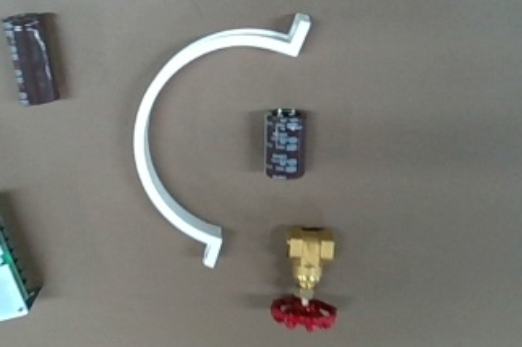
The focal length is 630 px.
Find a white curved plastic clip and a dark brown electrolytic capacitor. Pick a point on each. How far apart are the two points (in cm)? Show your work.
White curved plastic clip: at (287, 44), depth ≈ 42.9 cm
Dark brown electrolytic capacitor: at (25, 31), depth ≈ 43.1 cm
Offset across the image ≈ 18.0 cm
Depth offset = 43.1 - 42.9 = 0.2 cm
Distance = √(offset across the image² + depth offset²) = √(18.0² + 0.2²) = 18.0 cm
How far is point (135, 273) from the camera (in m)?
0.512
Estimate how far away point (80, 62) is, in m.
0.460
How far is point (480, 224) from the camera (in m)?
0.496
